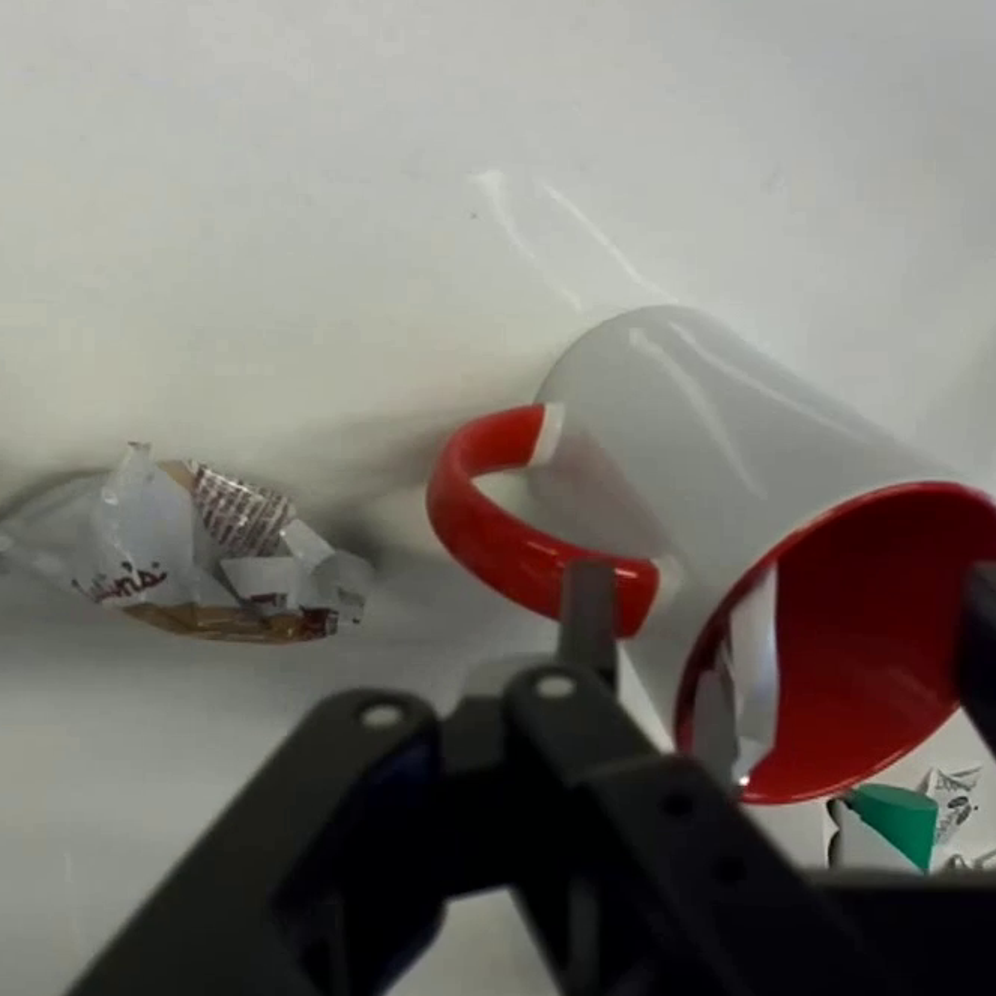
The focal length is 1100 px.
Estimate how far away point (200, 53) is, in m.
0.230
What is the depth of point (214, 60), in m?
0.232
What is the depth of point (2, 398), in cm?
25.2
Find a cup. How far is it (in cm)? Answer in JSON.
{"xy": [718, 479], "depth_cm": 23.6}
